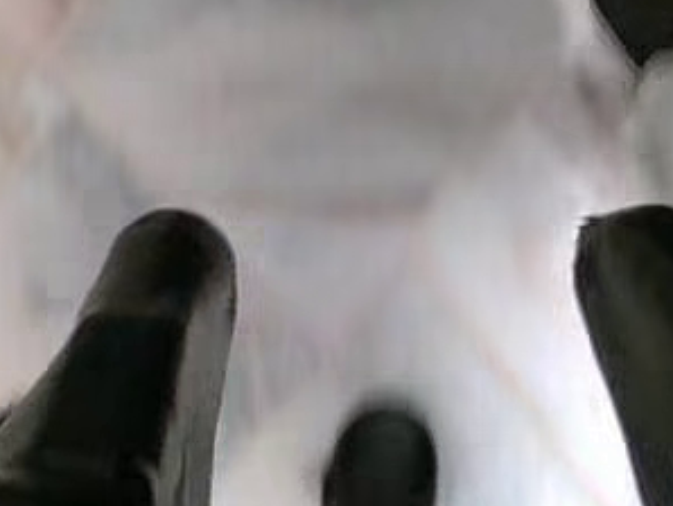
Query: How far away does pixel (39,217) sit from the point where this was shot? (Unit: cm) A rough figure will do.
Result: It's 67cm away.
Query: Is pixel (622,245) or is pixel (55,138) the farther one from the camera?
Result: I'd go with pixel (55,138).
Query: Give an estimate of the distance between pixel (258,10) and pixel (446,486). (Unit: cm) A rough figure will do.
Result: Looks like 36cm.
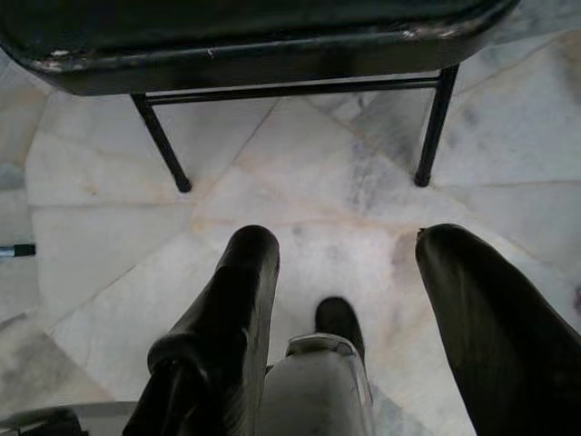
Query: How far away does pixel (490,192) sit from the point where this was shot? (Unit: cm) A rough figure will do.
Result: It's 60cm away.
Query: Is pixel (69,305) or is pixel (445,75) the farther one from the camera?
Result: I'd go with pixel (69,305).
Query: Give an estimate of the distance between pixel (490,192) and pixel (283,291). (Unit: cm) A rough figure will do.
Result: Looks like 39cm.
